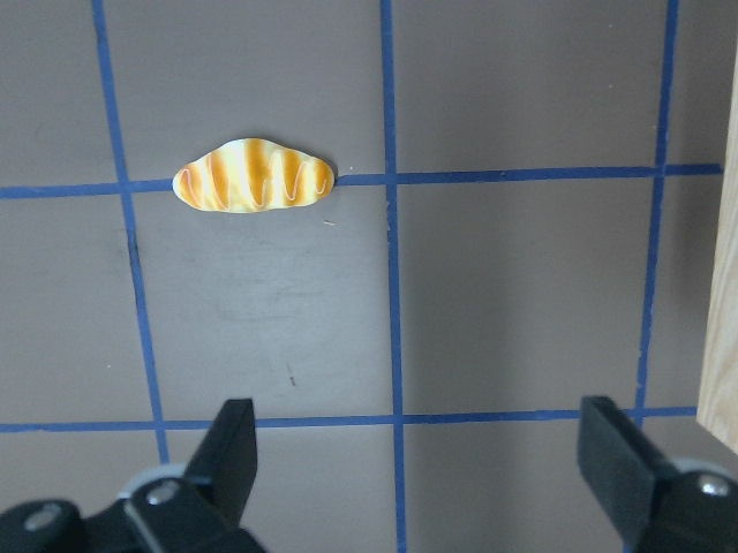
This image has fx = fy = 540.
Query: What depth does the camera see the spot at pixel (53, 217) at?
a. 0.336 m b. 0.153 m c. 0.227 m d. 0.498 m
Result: d.
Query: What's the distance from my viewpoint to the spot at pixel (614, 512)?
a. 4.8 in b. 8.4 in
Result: a.
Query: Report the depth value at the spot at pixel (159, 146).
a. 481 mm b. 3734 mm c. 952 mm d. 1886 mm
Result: a.
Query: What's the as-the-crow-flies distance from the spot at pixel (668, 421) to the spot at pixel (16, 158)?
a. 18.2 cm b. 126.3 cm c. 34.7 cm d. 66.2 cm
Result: d.
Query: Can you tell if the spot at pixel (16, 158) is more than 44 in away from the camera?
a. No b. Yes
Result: a.
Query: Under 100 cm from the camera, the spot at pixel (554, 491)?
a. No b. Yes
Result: b.
